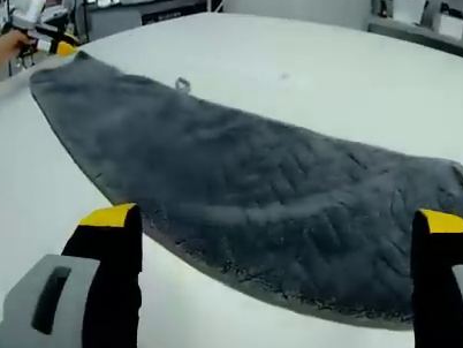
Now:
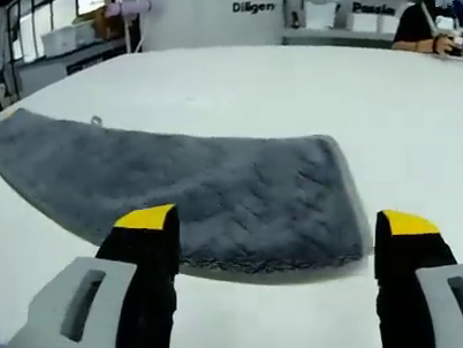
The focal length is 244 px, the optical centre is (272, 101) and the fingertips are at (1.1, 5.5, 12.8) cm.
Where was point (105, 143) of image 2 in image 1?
[201, 121]
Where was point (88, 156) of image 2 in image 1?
[178, 135]
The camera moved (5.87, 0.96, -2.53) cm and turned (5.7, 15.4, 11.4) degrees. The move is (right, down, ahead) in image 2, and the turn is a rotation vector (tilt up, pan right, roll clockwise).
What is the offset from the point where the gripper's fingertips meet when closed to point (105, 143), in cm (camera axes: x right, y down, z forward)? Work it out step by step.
In image 1: (201, 121)
Lens distortion: too large to triangulate
Depth ≈ 25.0 cm
Right of the camera ≈ -20.9 cm
Down from the camera ≈ 5.3 cm
From the fingertips = (right, down, depth) − fingertips = (-20.9, 5.3, 25.0) − (1.1, 5.5, 12.8) = (-22.0, -0.2, 12.2) cm
Is that point where the fingertips would close? no
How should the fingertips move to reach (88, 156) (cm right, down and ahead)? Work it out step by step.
In image 1: (178, 135)
Lens distortion: too large to triangulate
Depth ≈ 22.5 cm
Right of the camera ≈ -22.1 cm
Down from the camera ≈ 6.6 cm
From the fingertips = (right, down, depth) − fingertips = (-22.1, 6.6, 22.5) − (1.1, 5.5, 12.8) = (-23.2, 1.1, 9.7) cm
Is that point where the fingertips would close? no
